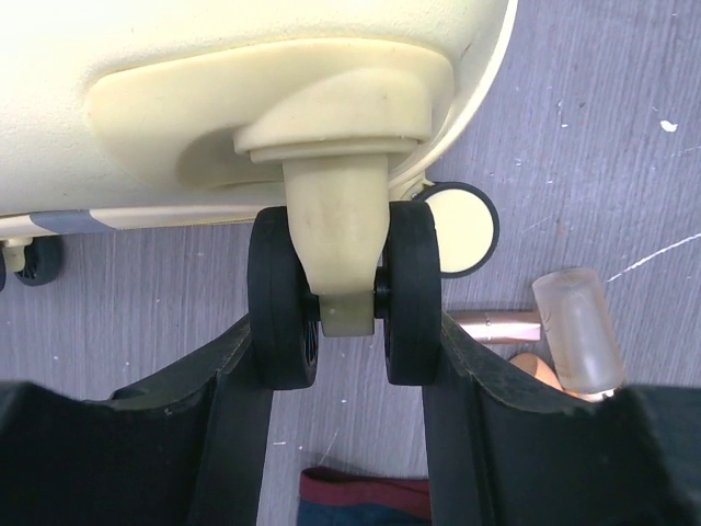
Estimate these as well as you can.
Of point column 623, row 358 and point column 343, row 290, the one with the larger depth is point column 623, row 358.
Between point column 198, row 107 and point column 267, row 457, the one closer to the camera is point column 267, row 457.
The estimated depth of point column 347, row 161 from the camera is 93 mm.
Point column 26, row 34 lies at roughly 78 mm from the camera.
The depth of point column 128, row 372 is 359 mm.
